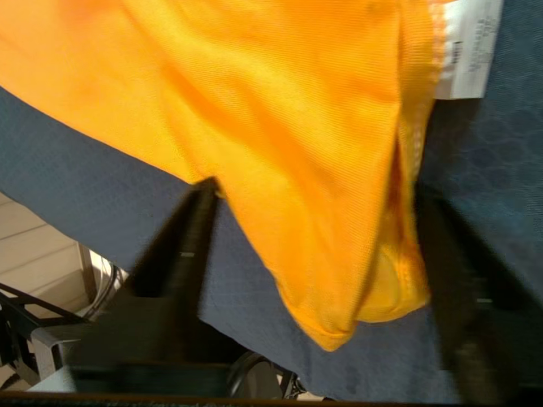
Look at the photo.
[request] how far apart the surface at (475, 110) and the surface at (128, 257)
[reply] roughly 24.2 centimeters
[request] Roughly how much farther back than the surface at (475, 110) is the surface at (123, 146)?
[reply] It's 7.4 centimeters farther away.
[request] Distance from camera: which is greater, the surface at (128, 257) or the surface at (332, 319)?
[reply] Looks like the surface at (128, 257).
[request] How far away does the surface at (533, 226) sit from the point where this was shot?
[reply] Its depth is about 10.3 centimeters.
